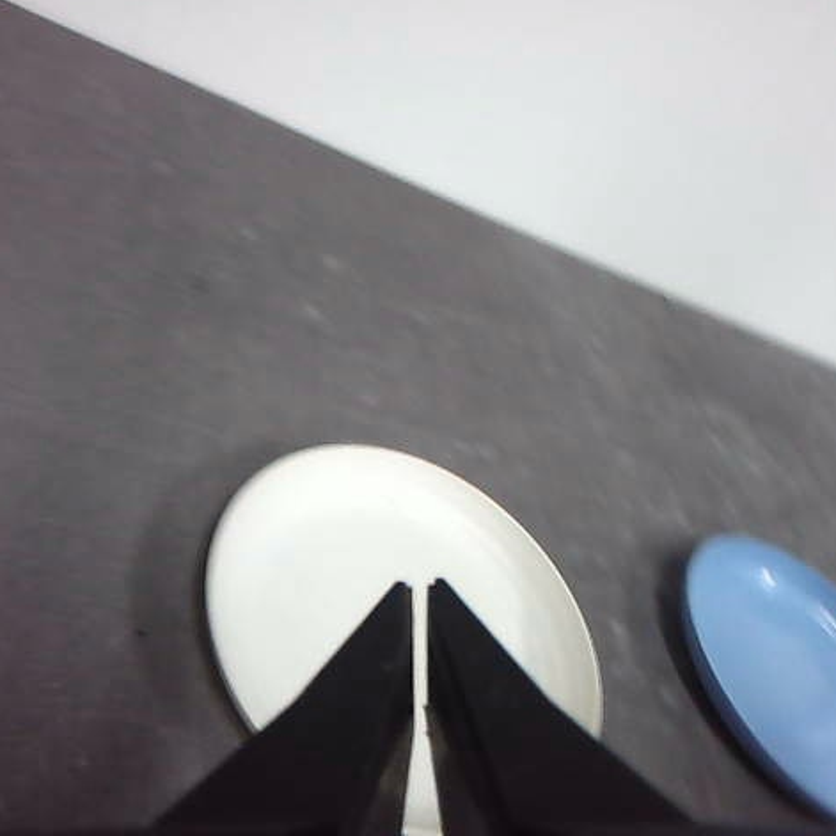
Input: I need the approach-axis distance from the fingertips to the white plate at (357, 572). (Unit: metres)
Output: 0.245 m
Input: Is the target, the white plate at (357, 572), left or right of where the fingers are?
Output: left
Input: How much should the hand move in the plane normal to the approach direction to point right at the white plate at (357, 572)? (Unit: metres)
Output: left by 0.033 m, down by 0.146 m
